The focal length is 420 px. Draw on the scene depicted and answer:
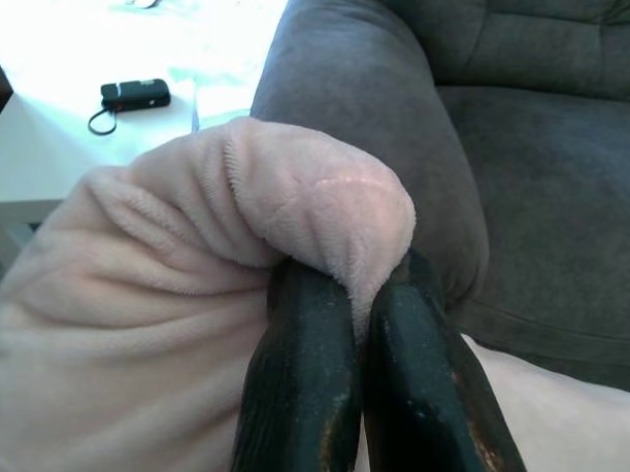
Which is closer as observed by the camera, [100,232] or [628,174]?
[100,232]

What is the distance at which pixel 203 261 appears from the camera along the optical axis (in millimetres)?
101

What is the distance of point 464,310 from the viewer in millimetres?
480

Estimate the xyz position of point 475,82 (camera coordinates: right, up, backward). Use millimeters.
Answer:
(315, 300, -810)

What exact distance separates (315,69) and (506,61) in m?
0.507

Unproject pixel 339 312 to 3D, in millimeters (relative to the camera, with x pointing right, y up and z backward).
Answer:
(4, -12, -64)

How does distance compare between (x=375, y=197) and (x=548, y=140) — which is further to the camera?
(x=548, y=140)

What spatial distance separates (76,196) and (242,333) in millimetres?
59

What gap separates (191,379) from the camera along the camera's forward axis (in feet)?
0.330

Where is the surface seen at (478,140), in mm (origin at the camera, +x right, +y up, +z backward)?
(255, 149, -645)

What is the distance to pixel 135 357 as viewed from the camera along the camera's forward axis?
0.328 ft

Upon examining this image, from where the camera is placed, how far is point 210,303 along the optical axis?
0.105m

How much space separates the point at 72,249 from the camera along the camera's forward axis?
0.107 metres

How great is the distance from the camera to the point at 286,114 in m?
0.412

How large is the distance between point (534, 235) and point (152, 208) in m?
0.519

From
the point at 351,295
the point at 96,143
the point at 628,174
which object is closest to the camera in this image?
the point at 351,295

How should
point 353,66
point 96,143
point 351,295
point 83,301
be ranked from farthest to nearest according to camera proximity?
point 96,143 → point 353,66 → point 83,301 → point 351,295

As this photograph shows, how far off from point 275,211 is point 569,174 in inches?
24.76

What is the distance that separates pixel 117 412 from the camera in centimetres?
9.8

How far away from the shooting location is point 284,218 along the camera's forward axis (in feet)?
0.246

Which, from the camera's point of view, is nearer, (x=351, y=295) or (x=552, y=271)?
(x=351, y=295)

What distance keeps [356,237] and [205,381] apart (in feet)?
0.188

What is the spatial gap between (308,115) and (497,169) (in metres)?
0.320
